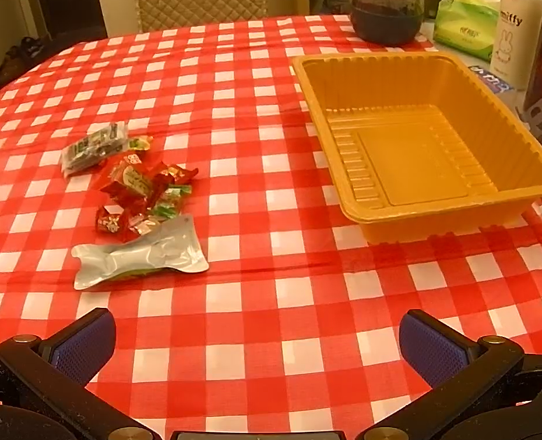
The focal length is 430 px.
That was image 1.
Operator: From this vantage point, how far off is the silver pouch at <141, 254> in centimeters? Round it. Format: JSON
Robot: {"result_cm": 35}
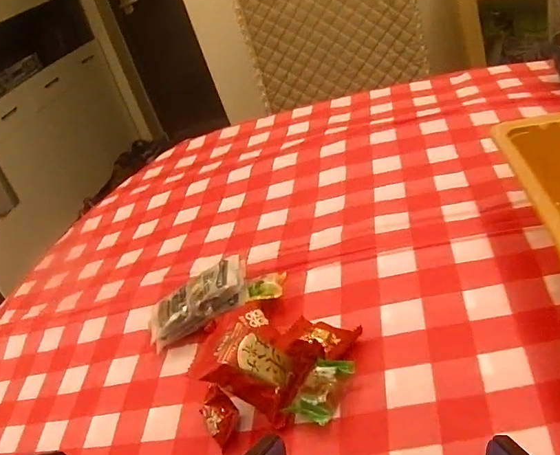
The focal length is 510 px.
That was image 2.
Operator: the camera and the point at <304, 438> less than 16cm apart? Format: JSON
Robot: {"result": false}
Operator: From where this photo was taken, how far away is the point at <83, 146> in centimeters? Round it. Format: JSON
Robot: {"result_cm": 276}
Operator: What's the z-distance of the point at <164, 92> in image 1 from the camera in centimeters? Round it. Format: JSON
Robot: {"result_cm": 59}
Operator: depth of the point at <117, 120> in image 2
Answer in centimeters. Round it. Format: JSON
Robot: {"result_cm": 311}
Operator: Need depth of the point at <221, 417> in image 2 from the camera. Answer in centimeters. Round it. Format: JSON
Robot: {"result_cm": 28}
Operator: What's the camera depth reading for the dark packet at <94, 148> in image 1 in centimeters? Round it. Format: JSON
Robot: {"result_cm": 45}
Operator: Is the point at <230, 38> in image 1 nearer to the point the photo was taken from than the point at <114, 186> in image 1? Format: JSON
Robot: {"result": false}
